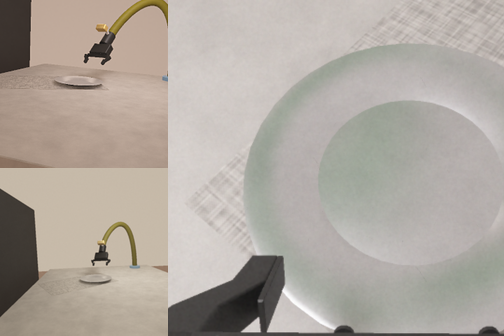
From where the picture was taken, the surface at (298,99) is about 27.7 centimeters away.
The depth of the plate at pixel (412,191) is 24.2 centimeters.
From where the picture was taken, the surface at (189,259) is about 24.6 centimeters away.
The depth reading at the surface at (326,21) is 33.3 centimeters.
